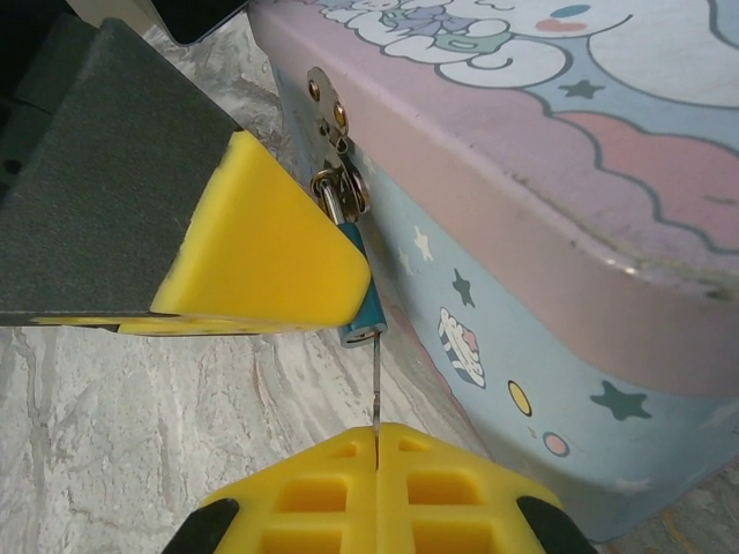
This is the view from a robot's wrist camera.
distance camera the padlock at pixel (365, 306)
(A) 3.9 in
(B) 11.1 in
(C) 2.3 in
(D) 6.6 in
A
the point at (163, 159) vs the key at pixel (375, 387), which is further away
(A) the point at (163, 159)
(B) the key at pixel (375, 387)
B
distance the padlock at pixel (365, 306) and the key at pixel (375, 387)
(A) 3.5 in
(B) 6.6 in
A
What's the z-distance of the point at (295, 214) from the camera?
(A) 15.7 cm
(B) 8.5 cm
B
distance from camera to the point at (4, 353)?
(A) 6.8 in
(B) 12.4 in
B
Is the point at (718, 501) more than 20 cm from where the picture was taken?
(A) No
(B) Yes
A
